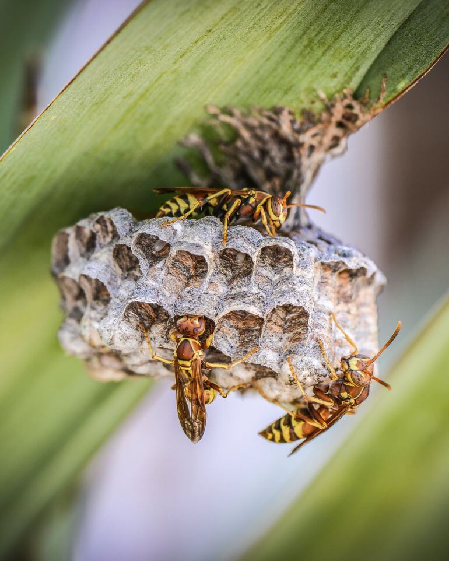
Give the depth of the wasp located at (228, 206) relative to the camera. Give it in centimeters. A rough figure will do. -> 9 centimeters
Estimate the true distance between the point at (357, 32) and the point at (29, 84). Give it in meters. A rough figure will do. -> 0.04 meters
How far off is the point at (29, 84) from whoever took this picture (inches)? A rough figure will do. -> 4 inches
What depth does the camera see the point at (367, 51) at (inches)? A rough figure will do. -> 3 inches
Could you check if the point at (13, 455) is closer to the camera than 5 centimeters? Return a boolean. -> False
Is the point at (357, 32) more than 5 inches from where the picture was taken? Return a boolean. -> False
